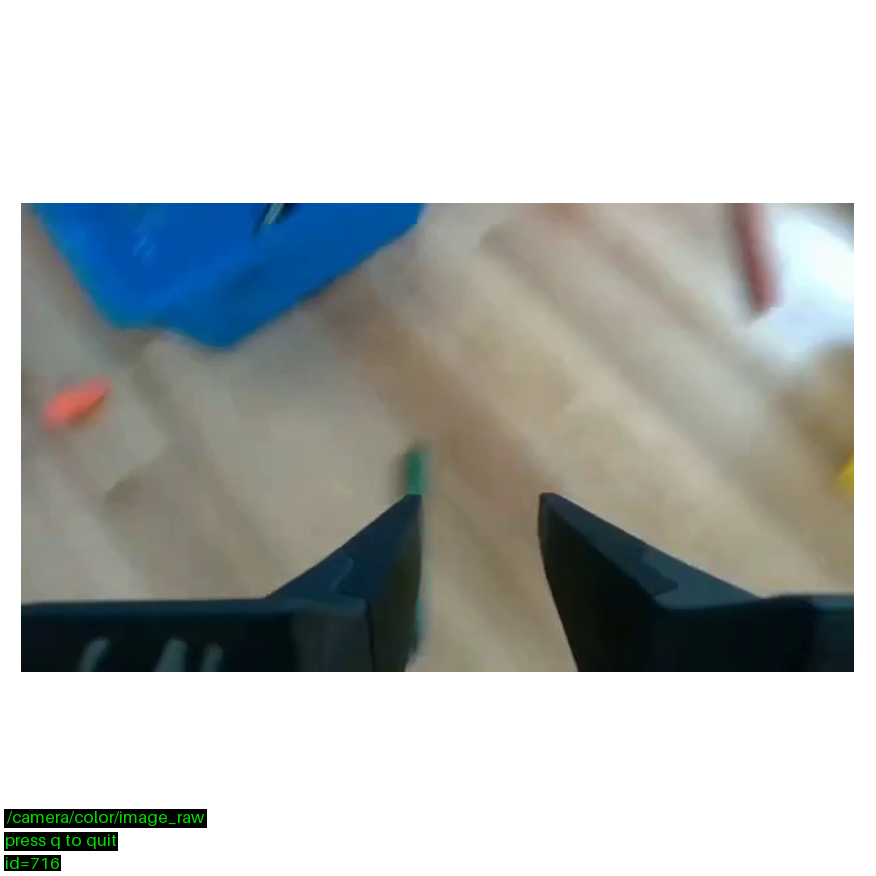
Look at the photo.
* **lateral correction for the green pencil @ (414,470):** 2.4 cm left.
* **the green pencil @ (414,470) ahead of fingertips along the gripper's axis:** 7.6 cm.
